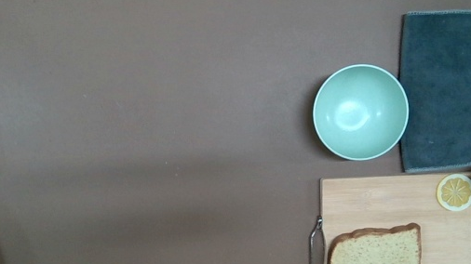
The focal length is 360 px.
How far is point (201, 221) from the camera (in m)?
0.57
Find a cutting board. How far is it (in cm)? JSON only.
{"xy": [372, 202], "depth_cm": 55.5}
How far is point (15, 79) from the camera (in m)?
0.56
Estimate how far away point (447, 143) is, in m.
0.55
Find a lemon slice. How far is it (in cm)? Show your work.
Position in the image: (455, 191)
Opposite edges: (456, 174), (456, 210)
Apparent size = 210 − 174 = 36 px
Actual size ≈ 5.7 cm
Distance = focal length × actual size / apparent size = 360 × 5.7 / 36 = 57.0 cm
